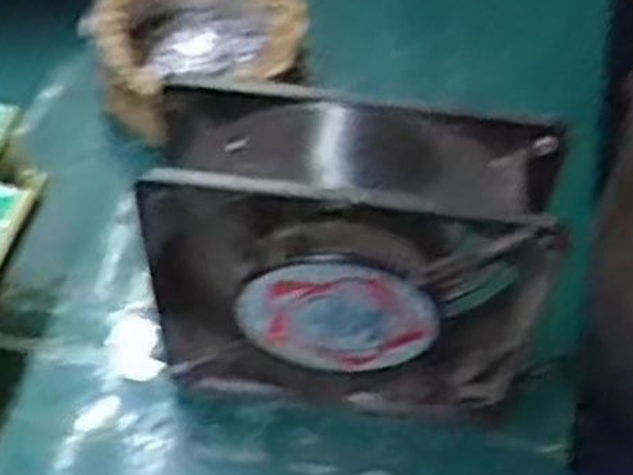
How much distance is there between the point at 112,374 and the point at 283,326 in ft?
0.263

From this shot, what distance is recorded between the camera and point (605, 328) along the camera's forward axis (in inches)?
36.87

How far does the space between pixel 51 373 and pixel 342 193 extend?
0.504 feet

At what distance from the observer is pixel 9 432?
35.5 cm

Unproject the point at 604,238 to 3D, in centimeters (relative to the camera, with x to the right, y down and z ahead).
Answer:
(25.0, 0.3, 90.5)

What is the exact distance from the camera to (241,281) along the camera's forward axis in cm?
31.1

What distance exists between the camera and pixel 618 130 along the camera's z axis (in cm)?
82.9

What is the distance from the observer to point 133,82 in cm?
40.3

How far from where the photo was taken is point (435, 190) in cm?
28.2

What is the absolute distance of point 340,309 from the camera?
0.315m

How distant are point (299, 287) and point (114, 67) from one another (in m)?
0.147

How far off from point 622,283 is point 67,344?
645mm

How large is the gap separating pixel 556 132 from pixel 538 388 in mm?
116

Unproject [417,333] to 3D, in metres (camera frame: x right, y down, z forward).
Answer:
(0.032, 0.031, 0.322)

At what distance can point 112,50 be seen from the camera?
0.406 metres

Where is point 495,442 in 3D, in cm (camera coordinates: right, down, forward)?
(6.4, 7.4, 36.5)

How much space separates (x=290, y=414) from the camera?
0.363 meters
